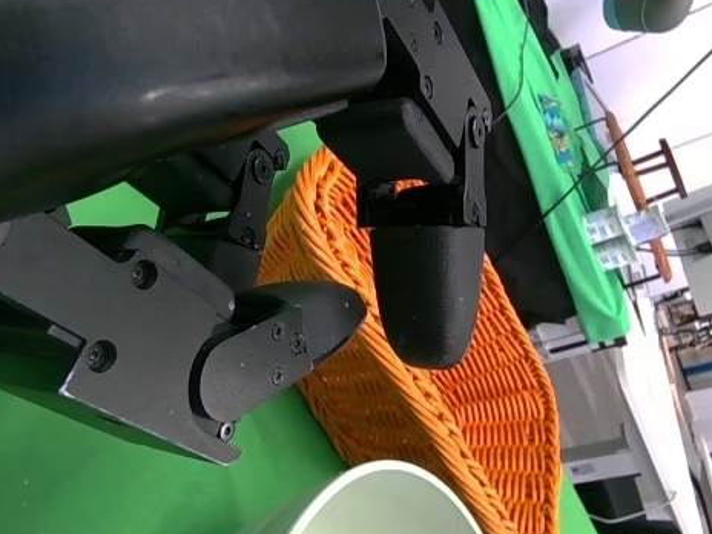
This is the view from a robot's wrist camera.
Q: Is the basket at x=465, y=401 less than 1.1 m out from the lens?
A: Yes.
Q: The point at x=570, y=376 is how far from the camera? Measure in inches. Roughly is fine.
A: Approximately 47 in.
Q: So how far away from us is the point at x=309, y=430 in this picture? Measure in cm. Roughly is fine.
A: Approximately 35 cm.
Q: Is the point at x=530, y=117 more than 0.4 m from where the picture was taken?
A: Yes.
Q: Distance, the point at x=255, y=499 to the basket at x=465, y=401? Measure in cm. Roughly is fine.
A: Approximately 24 cm.
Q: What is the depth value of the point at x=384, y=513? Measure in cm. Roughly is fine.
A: Approximately 28 cm.
